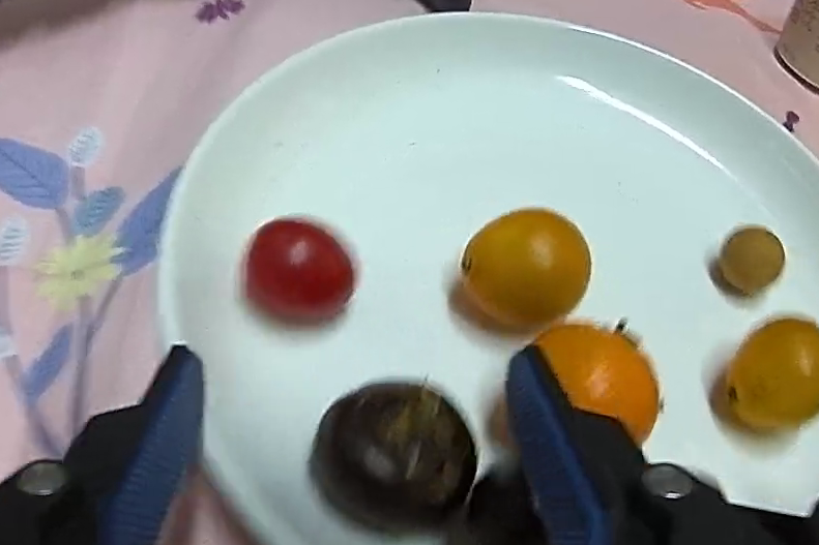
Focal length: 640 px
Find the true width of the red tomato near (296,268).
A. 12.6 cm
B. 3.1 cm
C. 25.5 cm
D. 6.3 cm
B
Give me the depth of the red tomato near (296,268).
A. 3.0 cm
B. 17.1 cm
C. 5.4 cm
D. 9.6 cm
B
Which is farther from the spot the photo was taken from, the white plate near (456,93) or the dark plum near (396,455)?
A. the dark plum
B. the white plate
B
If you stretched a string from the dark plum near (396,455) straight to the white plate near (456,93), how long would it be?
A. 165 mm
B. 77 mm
A
